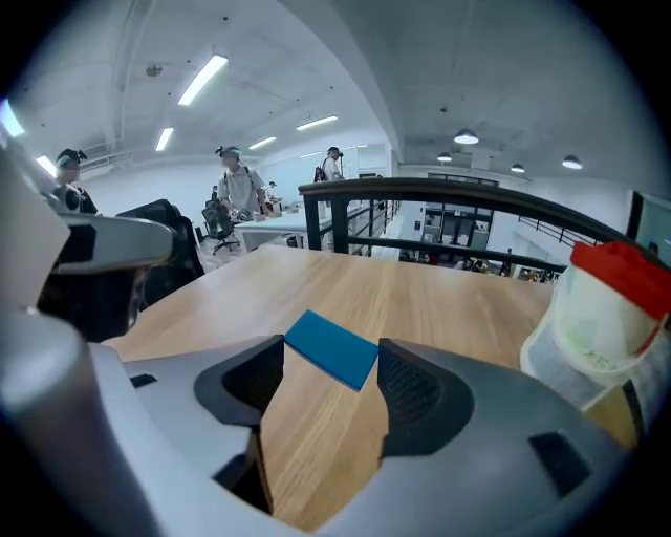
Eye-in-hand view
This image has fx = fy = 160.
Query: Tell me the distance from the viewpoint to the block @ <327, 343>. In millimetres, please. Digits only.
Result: 96
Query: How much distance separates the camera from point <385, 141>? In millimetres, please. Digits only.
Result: 3748
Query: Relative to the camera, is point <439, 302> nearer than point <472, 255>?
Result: yes
